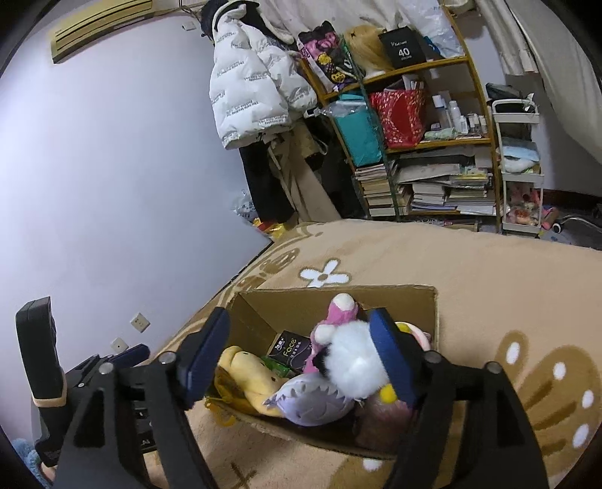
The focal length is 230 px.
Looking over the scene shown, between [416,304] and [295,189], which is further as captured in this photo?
[295,189]

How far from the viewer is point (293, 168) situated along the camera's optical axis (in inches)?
43.63

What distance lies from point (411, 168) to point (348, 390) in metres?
1.018

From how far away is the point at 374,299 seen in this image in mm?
211

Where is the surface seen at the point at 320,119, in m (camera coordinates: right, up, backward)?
(0.106, 0.692, -1.092)

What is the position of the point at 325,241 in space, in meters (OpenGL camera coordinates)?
(0.059, 0.020, -0.530)

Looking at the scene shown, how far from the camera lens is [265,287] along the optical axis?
18.79 inches

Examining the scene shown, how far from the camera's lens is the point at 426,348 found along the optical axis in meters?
0.150

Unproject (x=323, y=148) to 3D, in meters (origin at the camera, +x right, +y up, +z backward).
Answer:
(0.119, 0.526, -1.120)

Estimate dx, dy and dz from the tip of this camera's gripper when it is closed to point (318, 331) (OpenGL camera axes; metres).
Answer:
(0.014, -0.031, -0.057)

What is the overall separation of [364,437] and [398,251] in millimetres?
314

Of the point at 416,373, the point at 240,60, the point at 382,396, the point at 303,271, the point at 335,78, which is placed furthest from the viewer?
the point at 335,78

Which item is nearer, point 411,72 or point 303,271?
point 303,271

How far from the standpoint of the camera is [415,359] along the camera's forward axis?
7.1 cm

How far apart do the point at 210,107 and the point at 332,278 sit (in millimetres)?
1258

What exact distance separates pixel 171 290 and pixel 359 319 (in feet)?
3.938

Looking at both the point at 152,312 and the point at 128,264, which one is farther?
the point at 152,312

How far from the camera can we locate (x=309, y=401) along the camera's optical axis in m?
0.148

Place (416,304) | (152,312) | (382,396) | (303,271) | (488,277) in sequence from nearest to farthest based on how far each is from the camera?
(382,396) → (416,304) → (488,277) → (303,271) → (152,312)

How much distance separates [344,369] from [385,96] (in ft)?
3.116

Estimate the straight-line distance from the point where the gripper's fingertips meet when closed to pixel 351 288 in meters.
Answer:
0.100

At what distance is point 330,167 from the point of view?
3.790 ft

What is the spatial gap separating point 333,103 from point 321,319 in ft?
3.039

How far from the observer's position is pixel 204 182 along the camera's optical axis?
3.823 ft

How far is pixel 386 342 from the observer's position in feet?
0.291

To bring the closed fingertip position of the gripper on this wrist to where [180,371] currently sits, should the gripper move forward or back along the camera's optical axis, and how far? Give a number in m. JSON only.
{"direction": "back", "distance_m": 0.062}

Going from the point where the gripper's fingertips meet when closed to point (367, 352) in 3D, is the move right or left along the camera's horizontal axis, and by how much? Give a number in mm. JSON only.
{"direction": "right", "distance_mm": 46}
